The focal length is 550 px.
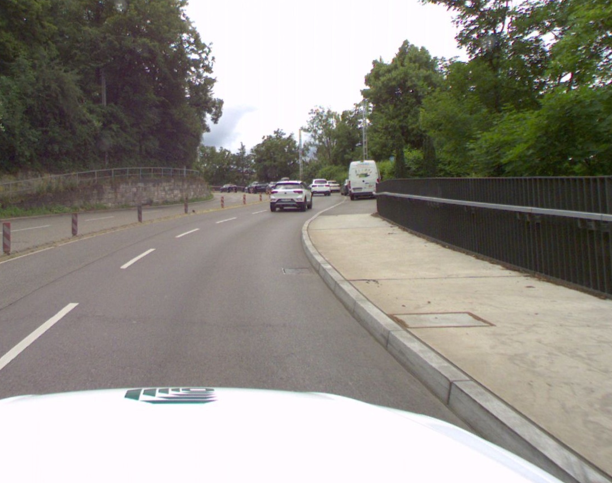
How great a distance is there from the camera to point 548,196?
26.6ft

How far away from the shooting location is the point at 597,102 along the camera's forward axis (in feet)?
31.1

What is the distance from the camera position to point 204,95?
54.3m

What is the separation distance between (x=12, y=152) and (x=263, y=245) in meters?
18.1

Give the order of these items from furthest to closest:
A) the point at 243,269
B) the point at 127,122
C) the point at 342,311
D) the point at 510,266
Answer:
1. the point at 127,122
2. the point at 243,269
3. the point at 510,266
4. the point at 342,311

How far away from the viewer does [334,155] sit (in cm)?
7202

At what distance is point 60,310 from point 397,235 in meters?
9.02

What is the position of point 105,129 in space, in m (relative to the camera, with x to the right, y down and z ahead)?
(-13.37, -7.35, 34.33)

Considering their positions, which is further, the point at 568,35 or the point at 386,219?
the point at 386,219

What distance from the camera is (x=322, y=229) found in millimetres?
16378

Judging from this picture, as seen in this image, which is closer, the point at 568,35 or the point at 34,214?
the point at 568,35

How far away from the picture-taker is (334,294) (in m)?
8.01

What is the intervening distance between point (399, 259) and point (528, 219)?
2.17 m

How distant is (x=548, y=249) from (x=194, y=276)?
4.97 metres

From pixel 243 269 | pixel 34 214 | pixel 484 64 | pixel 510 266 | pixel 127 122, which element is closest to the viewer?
pixel 510 266

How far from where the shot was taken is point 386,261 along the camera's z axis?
987 cm

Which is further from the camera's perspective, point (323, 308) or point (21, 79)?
point (21, 79)

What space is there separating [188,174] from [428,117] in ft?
111

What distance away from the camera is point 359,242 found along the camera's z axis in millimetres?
12585

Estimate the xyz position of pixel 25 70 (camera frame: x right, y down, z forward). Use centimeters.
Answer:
(-1455, -876, 2546)

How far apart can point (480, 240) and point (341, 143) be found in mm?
61613

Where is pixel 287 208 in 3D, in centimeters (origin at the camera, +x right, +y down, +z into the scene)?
(-125, -188, 3176)

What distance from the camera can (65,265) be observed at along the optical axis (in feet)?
31.9
